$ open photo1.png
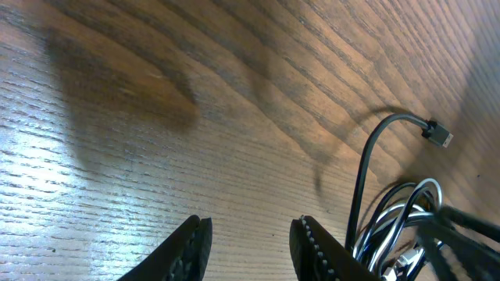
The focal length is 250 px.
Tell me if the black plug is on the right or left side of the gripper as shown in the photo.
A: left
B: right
B
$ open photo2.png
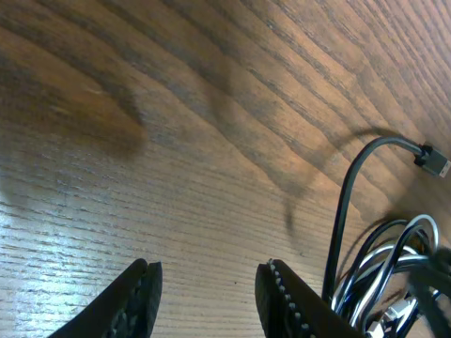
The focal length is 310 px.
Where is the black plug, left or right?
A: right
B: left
A
